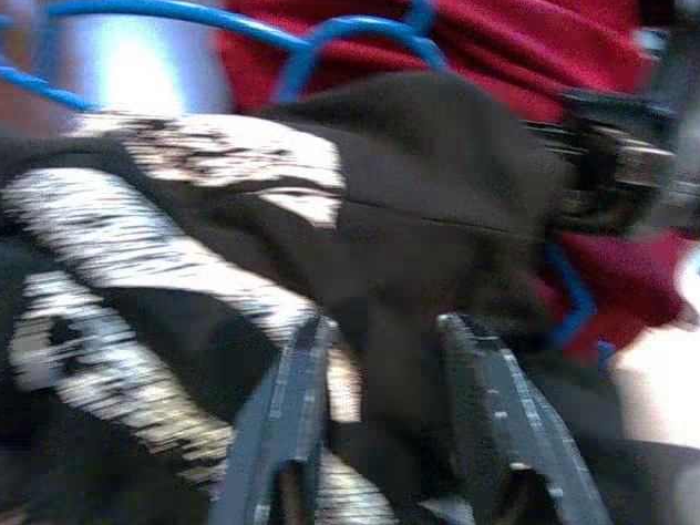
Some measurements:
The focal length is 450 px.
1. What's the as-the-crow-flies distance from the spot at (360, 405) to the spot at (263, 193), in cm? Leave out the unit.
6.3
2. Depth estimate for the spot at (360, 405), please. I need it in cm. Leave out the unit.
11.5
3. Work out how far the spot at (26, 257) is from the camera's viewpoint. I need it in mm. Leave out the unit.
101
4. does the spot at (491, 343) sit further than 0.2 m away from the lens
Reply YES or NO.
NO
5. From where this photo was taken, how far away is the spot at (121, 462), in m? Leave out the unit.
0.096
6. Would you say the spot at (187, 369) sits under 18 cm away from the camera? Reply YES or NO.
YES
